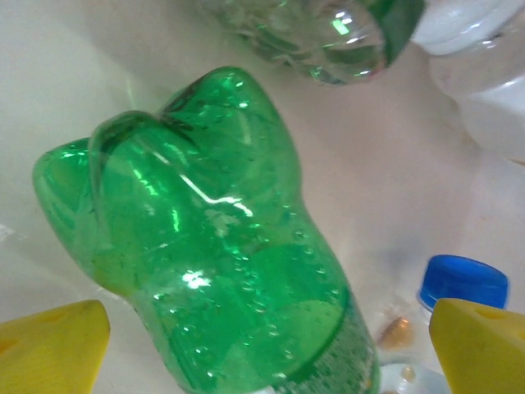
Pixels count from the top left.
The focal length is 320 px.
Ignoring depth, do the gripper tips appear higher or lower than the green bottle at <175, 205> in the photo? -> lower
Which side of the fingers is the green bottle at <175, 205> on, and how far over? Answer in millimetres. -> 19 left
